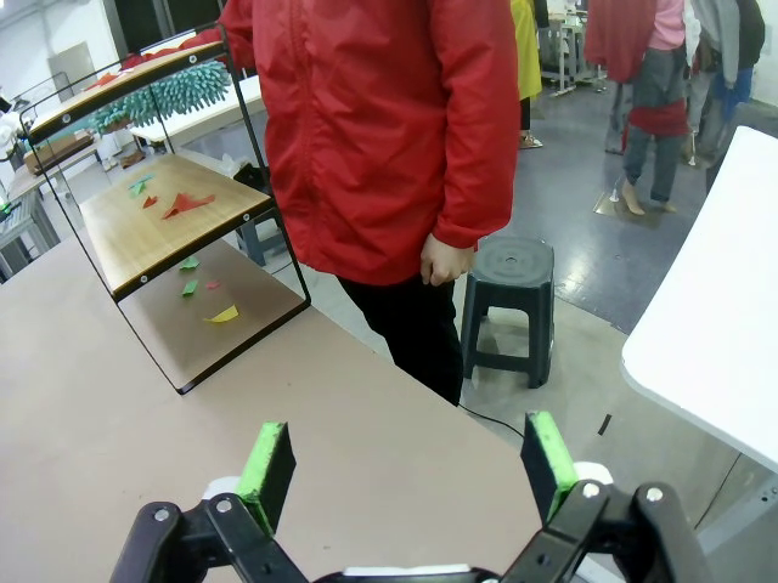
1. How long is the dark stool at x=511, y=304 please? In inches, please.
17.2 in or so.
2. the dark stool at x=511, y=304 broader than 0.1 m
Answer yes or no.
yes
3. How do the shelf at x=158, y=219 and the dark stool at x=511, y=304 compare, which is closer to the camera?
The shelf, I think.
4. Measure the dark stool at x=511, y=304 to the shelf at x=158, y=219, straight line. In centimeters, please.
Around 103.8 cm, point to point.
